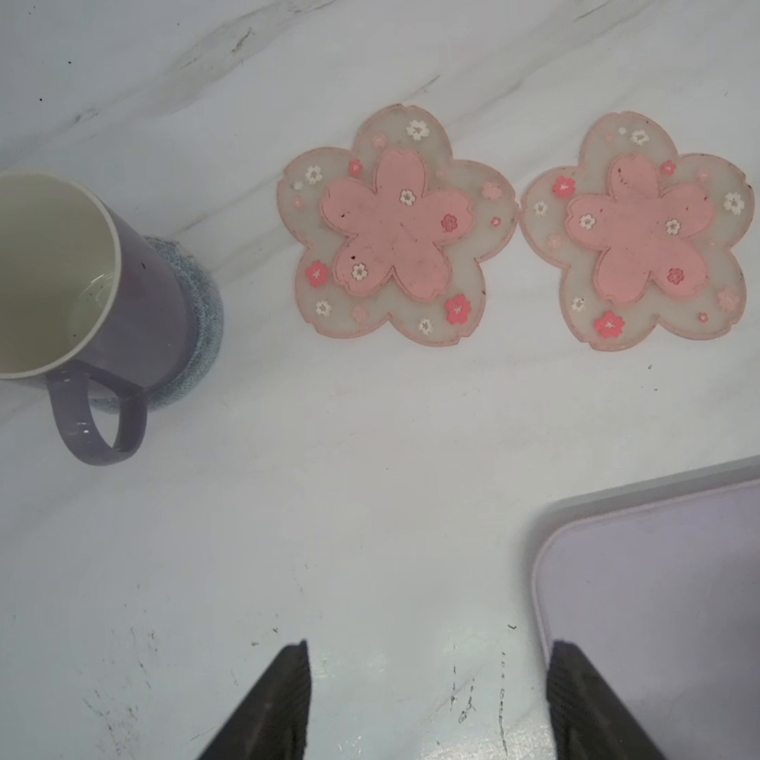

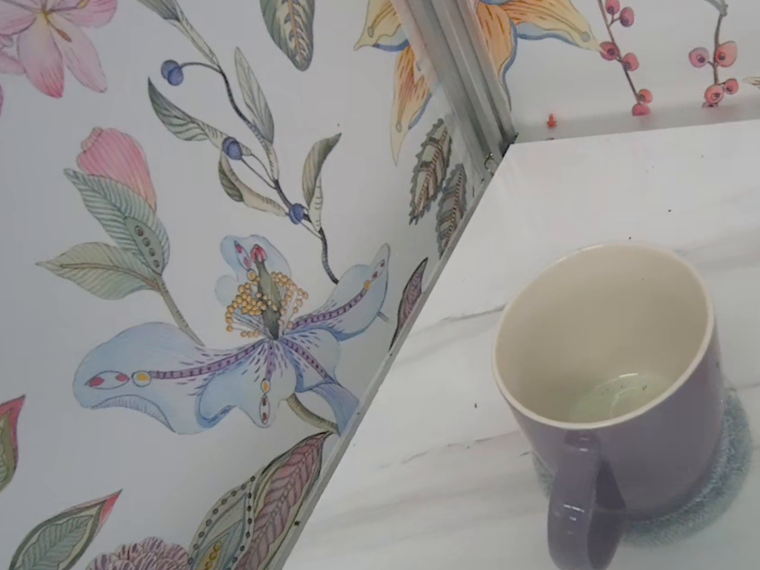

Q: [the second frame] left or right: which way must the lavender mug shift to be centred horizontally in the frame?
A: left
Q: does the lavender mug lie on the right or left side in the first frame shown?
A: left
